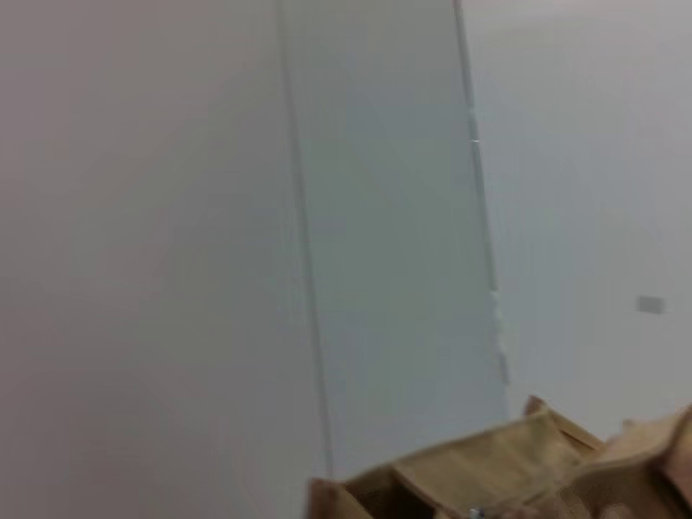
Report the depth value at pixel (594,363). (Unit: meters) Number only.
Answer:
0.863
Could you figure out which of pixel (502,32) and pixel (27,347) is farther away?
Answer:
pixel (502,32)
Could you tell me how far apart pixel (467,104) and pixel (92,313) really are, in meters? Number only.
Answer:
0.652
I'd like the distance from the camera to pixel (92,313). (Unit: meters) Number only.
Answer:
0.460
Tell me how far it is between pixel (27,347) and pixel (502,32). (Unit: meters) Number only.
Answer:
0.748
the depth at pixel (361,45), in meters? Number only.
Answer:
0.753
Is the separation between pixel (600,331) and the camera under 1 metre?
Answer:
Yes
